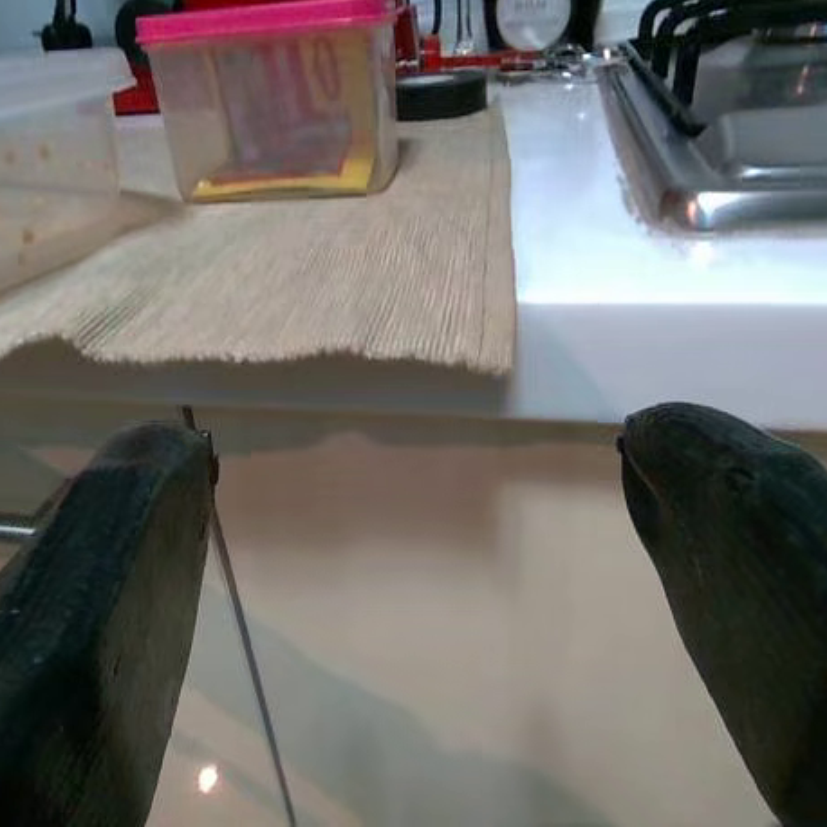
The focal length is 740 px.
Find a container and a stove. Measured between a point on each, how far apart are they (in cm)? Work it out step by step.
Container: pixel (277, 94), depth ≈ 28.0 cm
Stove: pixel (721, 123), depth ≈ 25.3 cm
Offset across the image ≈ 15.8 cm
Depth offset = 28.0 - 25.3 = 2.7 cm
Total distance = sqrt(offset across the image^2 + depth offset^2) = sqrt(15.8^2 + 2.7^2) = 16.0 cm
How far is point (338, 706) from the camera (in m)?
0.317
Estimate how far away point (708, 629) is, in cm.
8.2
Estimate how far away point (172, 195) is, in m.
0.311
